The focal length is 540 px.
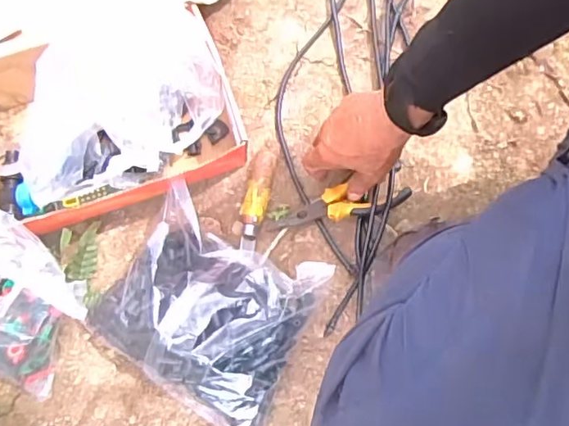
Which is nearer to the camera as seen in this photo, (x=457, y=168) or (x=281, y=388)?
(x=281, y=388)

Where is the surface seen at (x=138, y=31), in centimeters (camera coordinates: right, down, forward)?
(-17.7, -22.0, 66.1)

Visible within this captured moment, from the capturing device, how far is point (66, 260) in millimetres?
565

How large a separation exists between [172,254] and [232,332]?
0.367 ft

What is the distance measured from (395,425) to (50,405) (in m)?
0.470

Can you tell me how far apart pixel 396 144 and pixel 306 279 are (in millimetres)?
151

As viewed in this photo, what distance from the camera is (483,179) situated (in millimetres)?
614

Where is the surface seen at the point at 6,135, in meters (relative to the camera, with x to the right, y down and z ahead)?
(-0.311, -0.087, 0.612)

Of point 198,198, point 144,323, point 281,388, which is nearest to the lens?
point 144,323

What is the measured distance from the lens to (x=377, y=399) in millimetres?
206

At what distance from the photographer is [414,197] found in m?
0.615

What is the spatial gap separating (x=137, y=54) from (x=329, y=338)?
0.400 meters

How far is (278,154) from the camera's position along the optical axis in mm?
628

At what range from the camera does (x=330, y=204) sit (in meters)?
0.592

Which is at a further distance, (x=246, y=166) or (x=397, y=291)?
(x=246, y=166)

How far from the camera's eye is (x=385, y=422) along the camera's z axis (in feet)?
0.645

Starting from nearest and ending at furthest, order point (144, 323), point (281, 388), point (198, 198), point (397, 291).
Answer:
point (397, 291) < point (144, 323) < point (281, 388) < point (198, 198)

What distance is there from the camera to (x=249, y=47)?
677 millimetres

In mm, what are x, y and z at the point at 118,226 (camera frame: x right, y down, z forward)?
(-186, 15, 606)

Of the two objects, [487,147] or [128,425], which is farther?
[487,147]

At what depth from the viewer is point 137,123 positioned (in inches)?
23.51

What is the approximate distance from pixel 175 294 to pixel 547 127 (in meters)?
0.459

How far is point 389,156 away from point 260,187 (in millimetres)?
155
